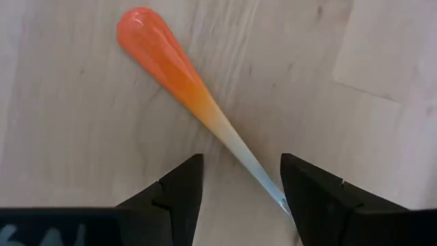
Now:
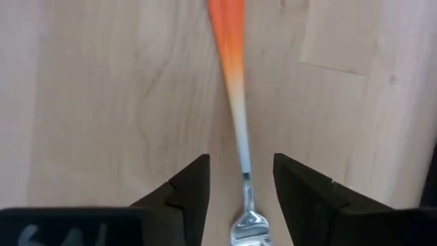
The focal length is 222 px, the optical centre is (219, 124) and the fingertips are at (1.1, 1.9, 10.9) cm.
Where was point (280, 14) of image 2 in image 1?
[316, 21]
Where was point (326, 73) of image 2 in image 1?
[358, 95]
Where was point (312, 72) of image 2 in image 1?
[343, 93]
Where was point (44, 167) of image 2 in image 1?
[16, 177]
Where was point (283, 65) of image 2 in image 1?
[311, 82]
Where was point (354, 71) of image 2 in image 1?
[389, 97]
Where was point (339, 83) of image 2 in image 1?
[371, 107]
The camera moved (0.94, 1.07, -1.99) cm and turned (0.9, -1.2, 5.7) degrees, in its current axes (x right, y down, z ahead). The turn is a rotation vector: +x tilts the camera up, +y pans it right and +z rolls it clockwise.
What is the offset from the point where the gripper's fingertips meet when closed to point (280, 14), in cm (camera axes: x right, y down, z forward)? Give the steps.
In image 1: (316, 21)
Lens distortion: small
With the camera's turn undone = (316, 21) rotated by (-0.9, 1.2, -5.7) degrees = (310, 15)
Parallax in x = 310 - 280 = 30 px
Pixels from centre = 310 - 219 = 91 px
Depth = (focal length * move right - pixels from centre * move ahead) / parallax = (222 * 0.94 - 91 * (-1.99)) / 30 = (208.68 - (-181.09)) / 30 = 389.77 / 30 = 13.0 cm
Right of the camera = (x - centre x) * depth / focal length = (280 - 219) * 13.0 / 222 = 3.6 cm
Down from the camera = (y - centre y) * depth / focal length = (14 - 124) * 13.0 / 222 = -6.4 cm
From the fingertips = (right, down, depth) - fingertips = (3.6, -6.4, 13.0) - (1.1, 1.9, 10.9) = (2.5, -8.3, 2.1) cm
Between the fingers? no
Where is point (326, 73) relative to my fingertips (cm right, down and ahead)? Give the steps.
In image 1: (358, 95)
Lens distortion: small
With the camera's turn undone = (358, 95) rotated by (-0.9, 1.2, -5.7) degrees = (361, 84)
Parallax in x = 361 - 326 = 35 px
Pixels from centre = 361 - 219 = 142 px
Depth = (focal length * move right - pixels from centre * move ahead) / parallax = (222 * 0.94 - 142 * (-1.99)) / 35 = (208.68 - (-282.58)) / 35 = 491.26 / 35 = 14.0 cm
Right of the camera = (x - centre x) * depth / focal length = (326 - 219) * 14.0 / 222 = 6.7 cm
Down from the camera = (y - centre y) * depth / focal length = (73 - 124) * 14.0 / 222 = -3.2 cm
From the fingertips = (right, down, depth) - fingertips = (6.7, -3.2, 14.0) - (1.1, 1.9, 10.9) = (5.6, -5.1, 3.1) cm
Between the fingers? no
